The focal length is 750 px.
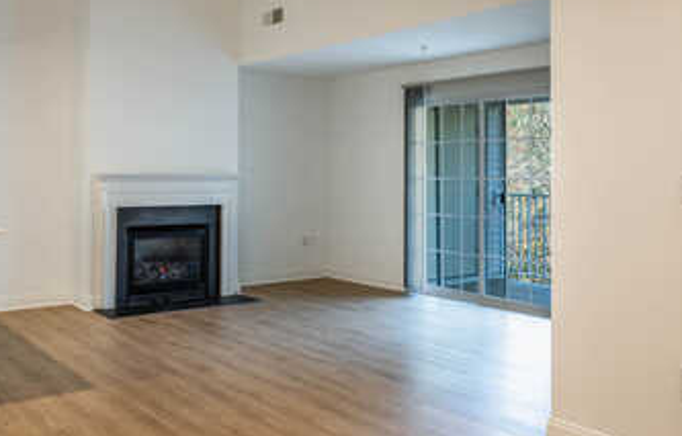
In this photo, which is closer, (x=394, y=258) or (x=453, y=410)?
(x=453, y=410)

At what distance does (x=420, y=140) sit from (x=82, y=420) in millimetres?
4948

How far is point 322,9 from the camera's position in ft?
21.5

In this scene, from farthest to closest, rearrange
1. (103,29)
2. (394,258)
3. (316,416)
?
1. (394,258)
2. (103,29)
3. (316,416)

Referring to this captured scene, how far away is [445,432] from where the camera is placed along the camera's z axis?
3564 mm

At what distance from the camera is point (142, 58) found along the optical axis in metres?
6.90

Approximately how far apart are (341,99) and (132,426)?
564 centimetres

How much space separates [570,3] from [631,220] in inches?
37.9

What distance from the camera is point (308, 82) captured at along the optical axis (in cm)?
864

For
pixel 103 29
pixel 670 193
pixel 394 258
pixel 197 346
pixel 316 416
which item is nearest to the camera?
pixel 670 193

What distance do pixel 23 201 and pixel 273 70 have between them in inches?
116

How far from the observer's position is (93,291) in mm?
6637

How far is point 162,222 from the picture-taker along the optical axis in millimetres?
6907

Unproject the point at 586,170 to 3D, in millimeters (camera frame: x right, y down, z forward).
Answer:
(1029, -195, 3200)

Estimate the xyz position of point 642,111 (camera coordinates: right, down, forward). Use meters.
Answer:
(1.18, -0.41, 3.00)

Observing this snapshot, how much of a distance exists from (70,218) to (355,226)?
3.11 metres

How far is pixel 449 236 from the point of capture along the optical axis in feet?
25.1

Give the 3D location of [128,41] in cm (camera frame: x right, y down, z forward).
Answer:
(-194, -159, 681)

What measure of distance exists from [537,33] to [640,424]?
3.81 m

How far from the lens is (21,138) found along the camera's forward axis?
6616mm

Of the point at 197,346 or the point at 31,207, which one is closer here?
the point at 197,346

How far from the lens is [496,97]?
22.7ft
